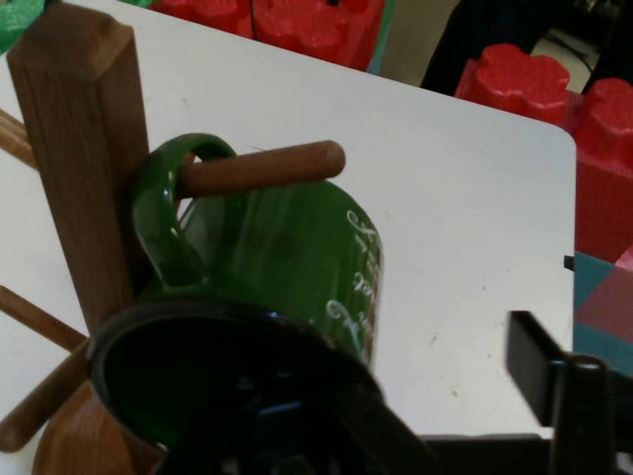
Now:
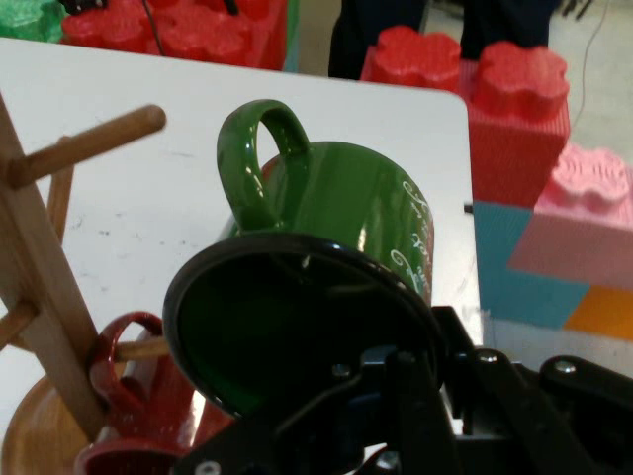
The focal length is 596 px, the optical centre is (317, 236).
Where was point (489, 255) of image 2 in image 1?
hidden
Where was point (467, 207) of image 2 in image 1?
[567, 261]
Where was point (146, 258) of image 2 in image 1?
hidden
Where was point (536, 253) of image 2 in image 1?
[608, 308]
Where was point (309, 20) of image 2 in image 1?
[396, 19]
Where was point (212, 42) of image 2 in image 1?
[306, 31]
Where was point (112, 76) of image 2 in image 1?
[203, 54]
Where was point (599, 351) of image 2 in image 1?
out of view
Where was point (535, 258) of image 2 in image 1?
[605, 313]
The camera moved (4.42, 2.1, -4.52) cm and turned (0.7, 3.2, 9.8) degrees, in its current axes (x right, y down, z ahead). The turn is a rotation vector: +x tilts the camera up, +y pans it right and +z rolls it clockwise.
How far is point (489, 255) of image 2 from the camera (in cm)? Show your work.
Same point in image 1: hidden, so can't triangulate
Depth ≈ 101.8 cm
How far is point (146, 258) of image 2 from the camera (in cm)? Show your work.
Same point in image 1: hidden, so can't triangulate
Depth ≈ 53.5 cm
